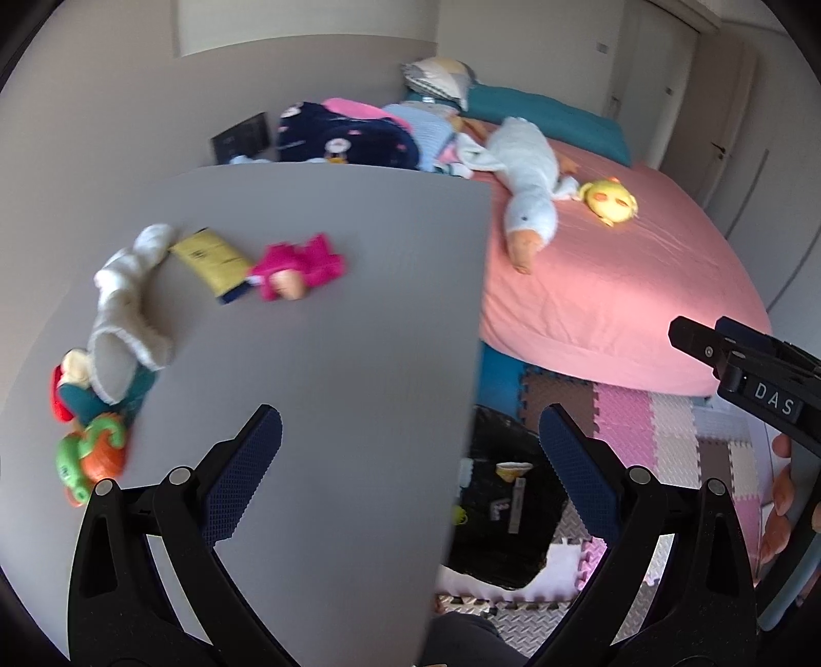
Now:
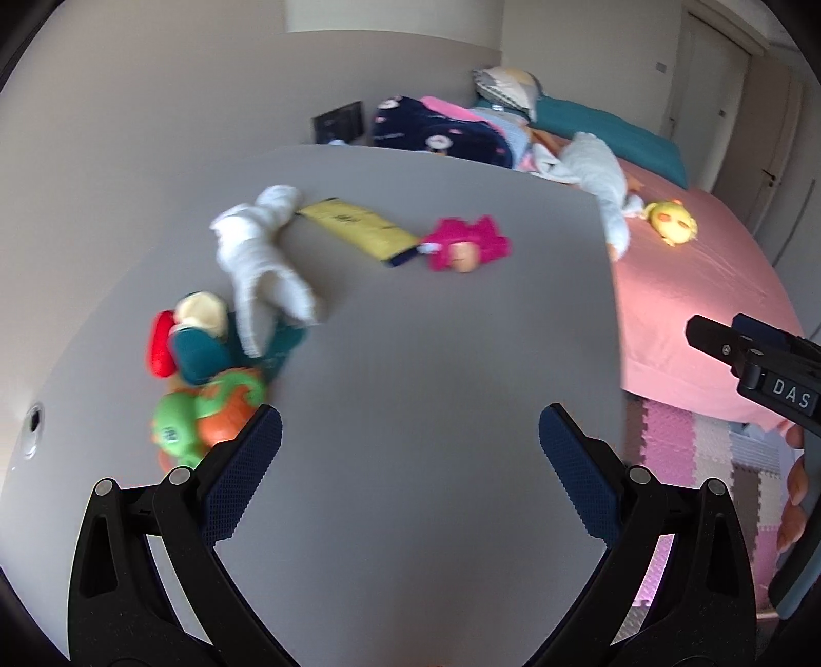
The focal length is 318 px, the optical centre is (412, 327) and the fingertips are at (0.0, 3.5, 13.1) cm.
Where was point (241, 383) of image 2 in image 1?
[106, 427]
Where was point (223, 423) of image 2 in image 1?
[96, 462]
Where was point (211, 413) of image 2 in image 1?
[87, 454]
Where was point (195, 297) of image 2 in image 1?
[71, 353]
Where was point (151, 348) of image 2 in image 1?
[53, 397]
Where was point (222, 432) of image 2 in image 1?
[99, 469]
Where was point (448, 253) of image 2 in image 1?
[271, 284]
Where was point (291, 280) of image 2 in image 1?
[127, 335]
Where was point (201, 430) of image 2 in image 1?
[84, 468]
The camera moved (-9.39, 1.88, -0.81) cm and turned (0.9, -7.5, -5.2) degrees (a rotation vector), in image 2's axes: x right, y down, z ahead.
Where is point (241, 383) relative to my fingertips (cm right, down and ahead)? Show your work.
In image 1: (106, 427)
Lens distortion: too large to triangulate
Depth ≈ 15.8 cm
Right of the camera ≈ -9.6 cm
Down from the camera ≈ 3.1 cm
Offset = (right, down, depth) - fingertips = (-9.6, 3.1, 15.8) - (0.0, 3.5, 13.1) = (-9.6, -0.4, 2.7) cm
Between the fingers? no
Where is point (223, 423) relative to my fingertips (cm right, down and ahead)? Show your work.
In image 1: (96, 462)
Lens distortion: too large to triangulate
Depth ≈ 14.1 cm
Right of the camera ≈ -10.0 cm
Down from the camera ≈ 5.1 cm
Offset = (right, down, depth) - fingertips = (-10.0, 5.1, 14.1) - (0.0, 3.5, 13.1) = (-10.0, 1.6, 1.0) cm
Between the fingers? no
